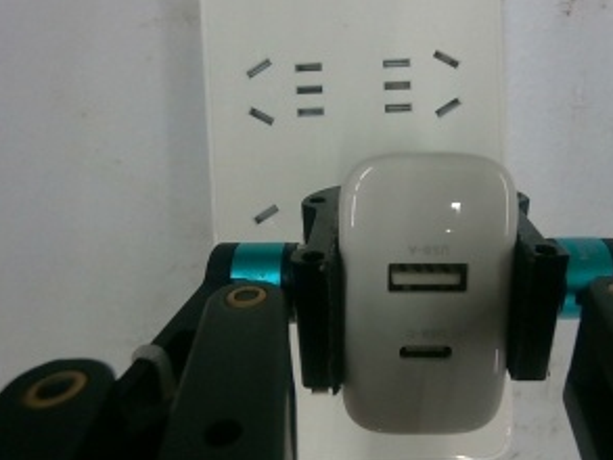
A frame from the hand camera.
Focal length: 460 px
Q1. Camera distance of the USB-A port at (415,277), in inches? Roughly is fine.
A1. 4

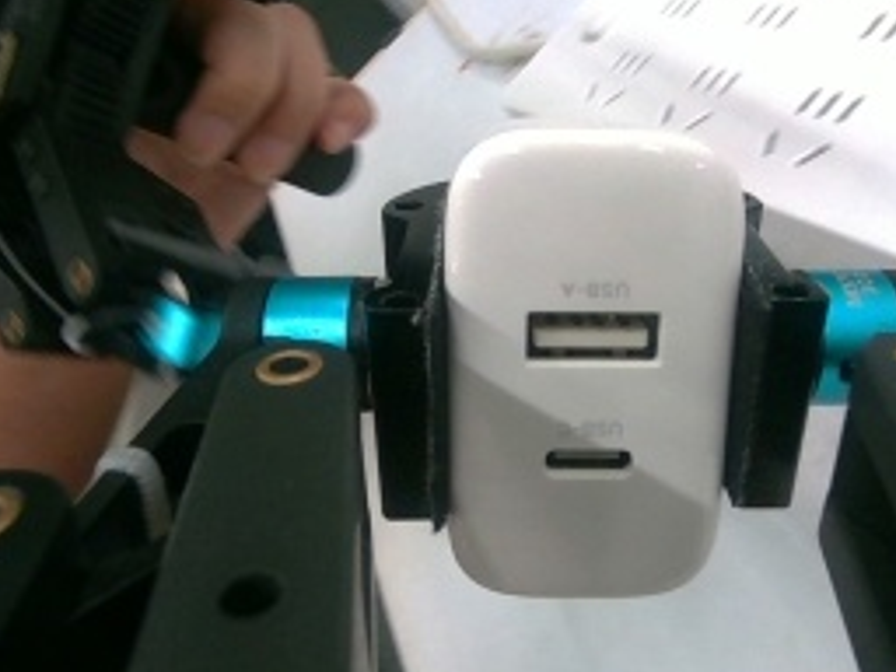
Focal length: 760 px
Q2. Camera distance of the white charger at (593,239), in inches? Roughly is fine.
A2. 3

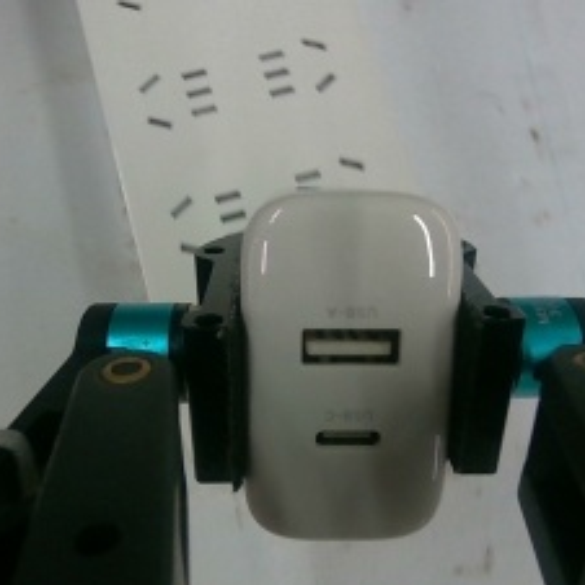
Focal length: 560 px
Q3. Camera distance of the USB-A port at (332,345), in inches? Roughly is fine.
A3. 4

